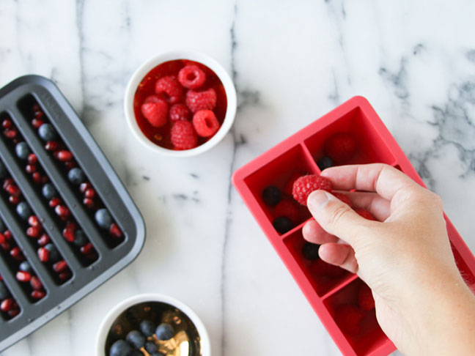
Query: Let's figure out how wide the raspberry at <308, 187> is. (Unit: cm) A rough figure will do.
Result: roughly 2 centimeters
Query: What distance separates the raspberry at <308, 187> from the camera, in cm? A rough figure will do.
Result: It's about 47 centimeters away.
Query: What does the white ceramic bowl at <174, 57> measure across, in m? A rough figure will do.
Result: 0.08 meters or so.
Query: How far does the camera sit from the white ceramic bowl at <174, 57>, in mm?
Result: It's about 519 millimeters away.
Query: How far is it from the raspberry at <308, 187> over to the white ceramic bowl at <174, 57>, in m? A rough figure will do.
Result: About 0.14 meters apart.
